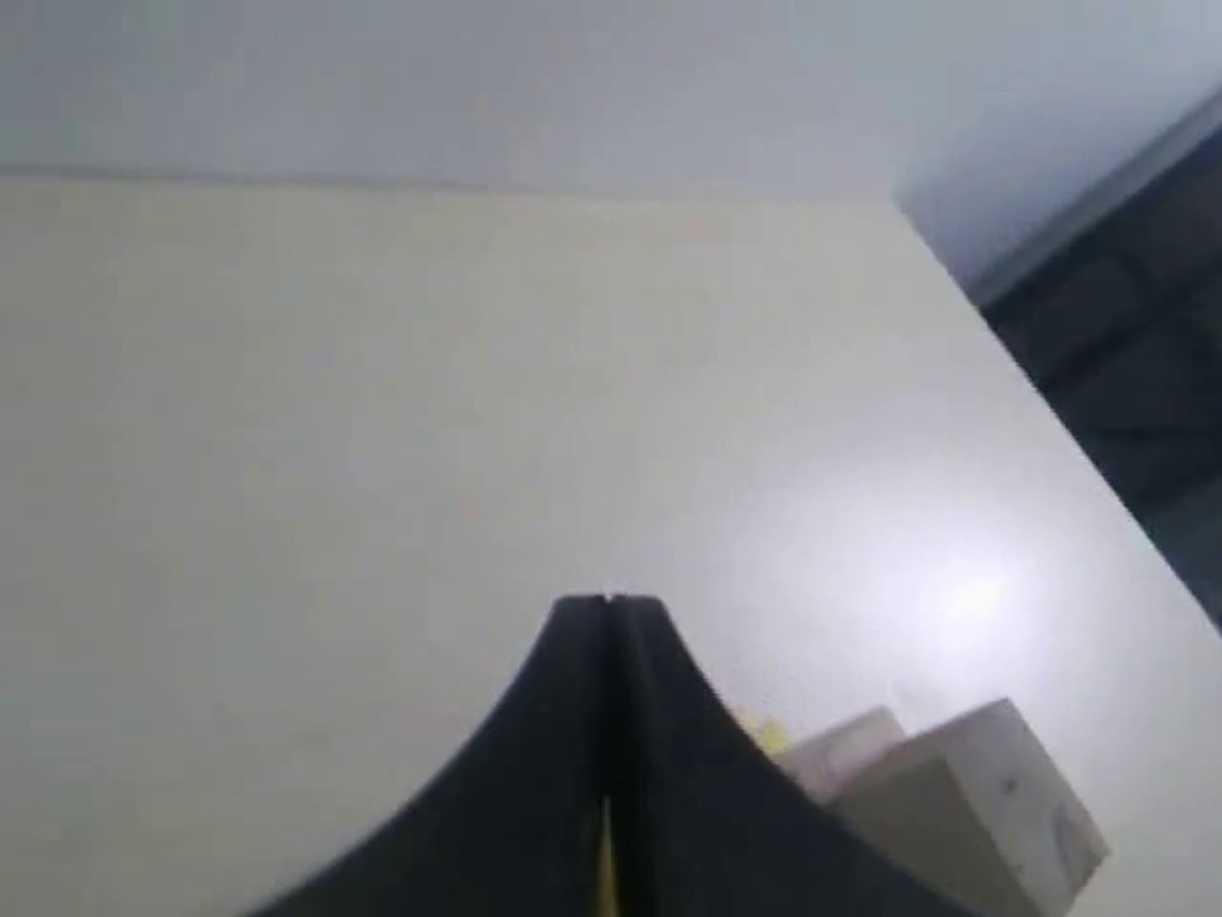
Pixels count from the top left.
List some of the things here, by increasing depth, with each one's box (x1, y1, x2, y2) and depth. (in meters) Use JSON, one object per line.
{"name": "gray box", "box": [829, 701, 1107, 917], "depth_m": 0.220}
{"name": "gray box", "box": [775, 707, 905, 804], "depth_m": 0.247}

